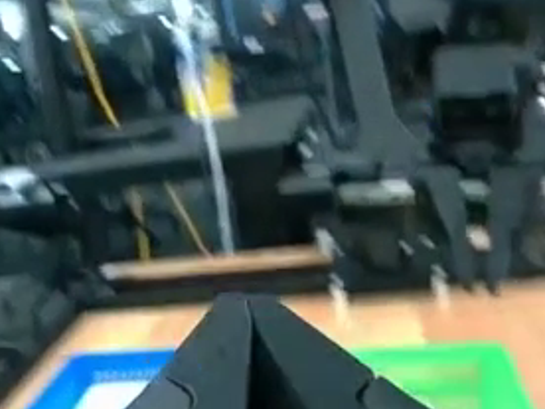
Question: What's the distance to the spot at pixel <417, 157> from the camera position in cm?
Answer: That's 42.8 centimetres.

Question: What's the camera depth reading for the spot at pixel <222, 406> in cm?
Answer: 6.7 centimetres or so.

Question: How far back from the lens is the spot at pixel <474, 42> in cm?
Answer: Roughly 44.0 centimetres.

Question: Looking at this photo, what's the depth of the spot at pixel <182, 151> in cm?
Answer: I'd estimate 108.8 centimetres.

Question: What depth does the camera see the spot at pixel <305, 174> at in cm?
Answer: The camera is 107.3 centimetres from the spot at pixel <305, 174>.

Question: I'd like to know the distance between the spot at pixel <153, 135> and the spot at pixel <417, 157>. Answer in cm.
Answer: The distance is about 83.7 centimetres.

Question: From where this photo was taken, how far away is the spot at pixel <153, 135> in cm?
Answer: Roughly 119.5 centimetres from the viewpoint.

